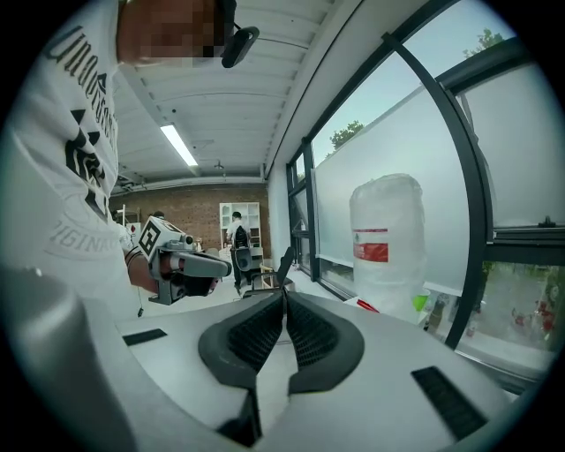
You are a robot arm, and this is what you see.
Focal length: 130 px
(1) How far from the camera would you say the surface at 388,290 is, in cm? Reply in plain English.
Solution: Somewhere near 30.8 cm.
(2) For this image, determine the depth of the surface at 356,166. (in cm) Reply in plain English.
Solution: It's 108.0 cm away.
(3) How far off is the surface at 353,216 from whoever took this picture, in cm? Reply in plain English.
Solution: 45.5 cm from the camera.
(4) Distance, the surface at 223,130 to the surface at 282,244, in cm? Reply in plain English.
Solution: They're about 241.7 cm apart.
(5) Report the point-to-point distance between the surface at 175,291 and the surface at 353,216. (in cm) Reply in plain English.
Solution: 55.5 cm or so.
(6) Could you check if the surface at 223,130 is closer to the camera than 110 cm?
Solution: no
